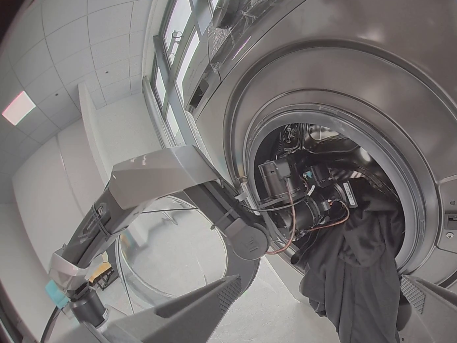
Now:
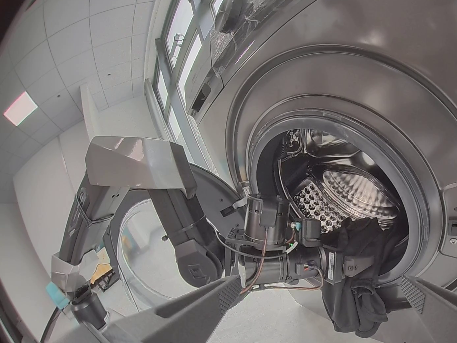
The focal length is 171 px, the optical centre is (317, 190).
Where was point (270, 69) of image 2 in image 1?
[268, 64]
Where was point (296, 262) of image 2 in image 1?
moved
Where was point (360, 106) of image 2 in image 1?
[357, 101]
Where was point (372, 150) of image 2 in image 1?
[369, 144]
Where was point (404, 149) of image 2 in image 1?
[400, 144]
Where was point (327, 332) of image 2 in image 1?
[324, 328]
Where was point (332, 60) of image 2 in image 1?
[329, 55]
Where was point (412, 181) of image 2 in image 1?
[409, 175]
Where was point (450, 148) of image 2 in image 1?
[447, 142]
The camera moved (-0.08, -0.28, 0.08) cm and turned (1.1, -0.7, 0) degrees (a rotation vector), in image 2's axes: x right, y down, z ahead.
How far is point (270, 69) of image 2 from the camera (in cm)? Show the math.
In image 1: (268, 64)
Lens distortion: too large to triangulate
Depth by eye ~ 18.2 cm
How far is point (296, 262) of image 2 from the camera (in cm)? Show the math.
In image 1: it moved, so can't triangulate
Depth by eye ~ 21.8 cm
